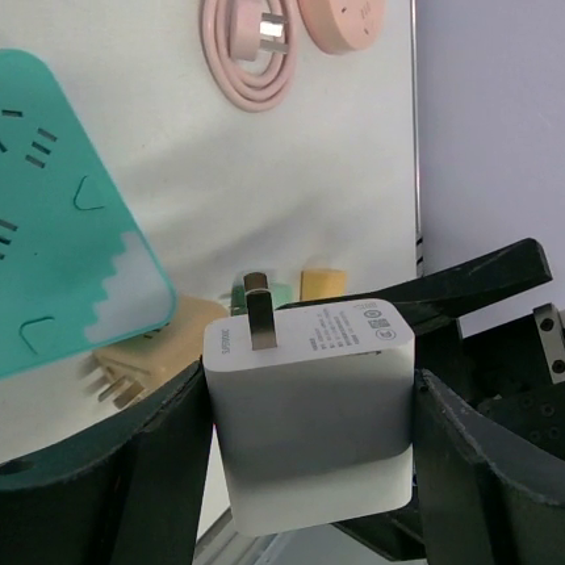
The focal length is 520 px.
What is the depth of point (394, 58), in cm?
55.6
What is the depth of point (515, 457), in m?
0.08
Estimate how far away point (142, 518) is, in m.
0.08
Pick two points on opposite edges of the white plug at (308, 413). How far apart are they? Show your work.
Real size ≈ 6.2 cm
Edge pixels: (308, 308), (308, 524)
Size in pixels = 524 − 308 = 216 px
